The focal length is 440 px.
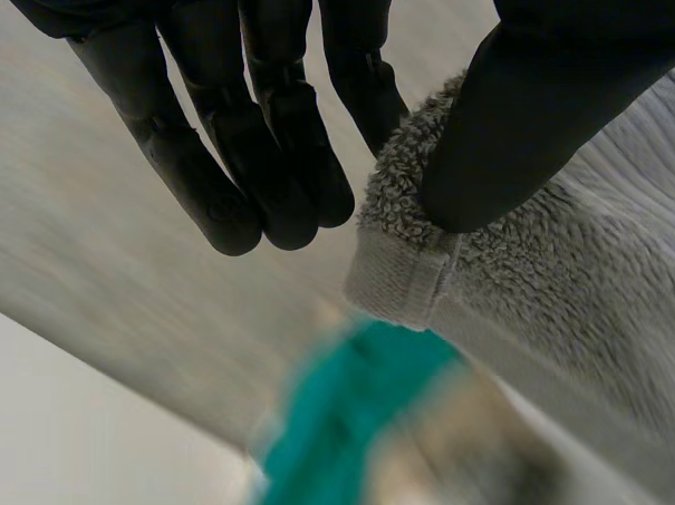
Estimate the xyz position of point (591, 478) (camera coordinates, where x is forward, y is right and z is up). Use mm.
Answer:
(282, 166, -148)

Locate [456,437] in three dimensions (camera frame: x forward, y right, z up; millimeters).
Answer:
(319, 88, -136)

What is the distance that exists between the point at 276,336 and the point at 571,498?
1.471 feet

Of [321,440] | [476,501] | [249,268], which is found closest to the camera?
[476,501]

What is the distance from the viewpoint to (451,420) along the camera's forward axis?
33.3cm

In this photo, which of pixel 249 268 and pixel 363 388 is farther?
pixel 249 268

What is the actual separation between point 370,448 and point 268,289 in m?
0.304

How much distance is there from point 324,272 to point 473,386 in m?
0.301

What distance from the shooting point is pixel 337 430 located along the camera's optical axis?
0.369 metres

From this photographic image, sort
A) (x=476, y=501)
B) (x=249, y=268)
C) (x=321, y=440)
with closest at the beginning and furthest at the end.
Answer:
(x=476, y=501) < (x=321, y=440) < (x=249, y=268)

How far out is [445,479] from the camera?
0.312 metres

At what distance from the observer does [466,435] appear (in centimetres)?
31.8

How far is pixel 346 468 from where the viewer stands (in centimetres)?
36.0

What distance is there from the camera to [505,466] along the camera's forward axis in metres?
0.317

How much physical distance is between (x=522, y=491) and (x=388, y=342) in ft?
0.496

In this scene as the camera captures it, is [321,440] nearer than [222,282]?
Yes

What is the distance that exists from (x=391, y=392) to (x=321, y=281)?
0.277 m

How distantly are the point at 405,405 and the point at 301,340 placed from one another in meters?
0.329

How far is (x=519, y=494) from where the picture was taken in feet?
0.992

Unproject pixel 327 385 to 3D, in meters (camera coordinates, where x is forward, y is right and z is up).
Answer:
(0.383, -0.009, -0.116)

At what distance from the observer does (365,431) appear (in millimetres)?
359

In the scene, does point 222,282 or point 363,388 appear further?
point 222,282

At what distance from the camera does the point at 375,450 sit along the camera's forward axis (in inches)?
13.98
